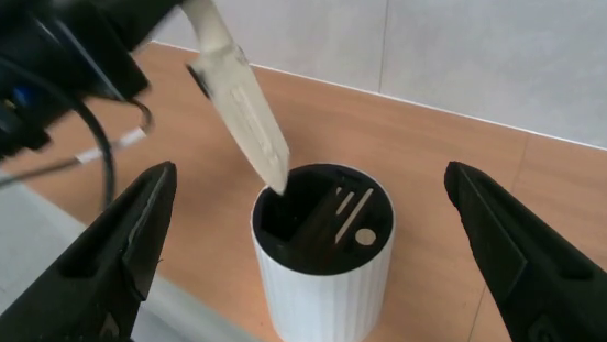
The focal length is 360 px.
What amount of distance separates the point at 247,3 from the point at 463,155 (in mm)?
607

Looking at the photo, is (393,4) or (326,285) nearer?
(326,285)

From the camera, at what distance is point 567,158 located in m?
0.713

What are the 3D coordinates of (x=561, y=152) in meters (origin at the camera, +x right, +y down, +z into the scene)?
(0.499, -0.036, 0.716)

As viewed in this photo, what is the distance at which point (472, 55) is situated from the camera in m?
0.697

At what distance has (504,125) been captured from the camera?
760 millimetres

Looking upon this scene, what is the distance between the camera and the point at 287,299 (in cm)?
38.1

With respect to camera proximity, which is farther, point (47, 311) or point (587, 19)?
point (587, 19)

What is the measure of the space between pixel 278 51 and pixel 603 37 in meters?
0.638

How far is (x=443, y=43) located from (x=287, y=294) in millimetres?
579

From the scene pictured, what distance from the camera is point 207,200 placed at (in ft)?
2.238

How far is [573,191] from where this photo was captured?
0.656m

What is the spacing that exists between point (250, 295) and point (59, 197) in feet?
1.588

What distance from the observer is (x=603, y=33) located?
0.583 metres

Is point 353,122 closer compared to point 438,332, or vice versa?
point 438,332

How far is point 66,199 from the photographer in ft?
2.333

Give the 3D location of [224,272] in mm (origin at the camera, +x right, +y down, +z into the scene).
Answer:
(-127, 162, 565)

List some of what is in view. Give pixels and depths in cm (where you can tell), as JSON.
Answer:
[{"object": "holder", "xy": [320, 279], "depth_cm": 33.7}, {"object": "pale blade", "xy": [244, 103]}]
